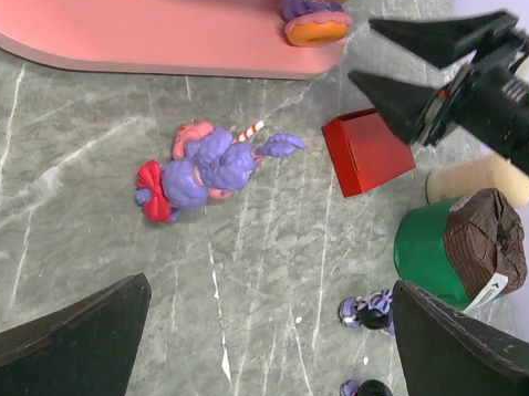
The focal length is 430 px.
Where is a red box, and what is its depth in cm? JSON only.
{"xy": [369, 155], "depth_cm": 47.5}
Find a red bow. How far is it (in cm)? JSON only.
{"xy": [157, 209], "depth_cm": 29.9}
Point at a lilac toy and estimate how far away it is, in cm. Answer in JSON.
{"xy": [218, 163], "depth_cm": 27.6}
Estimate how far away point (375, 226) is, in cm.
50.8
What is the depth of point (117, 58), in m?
0.288
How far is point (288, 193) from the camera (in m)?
0.417
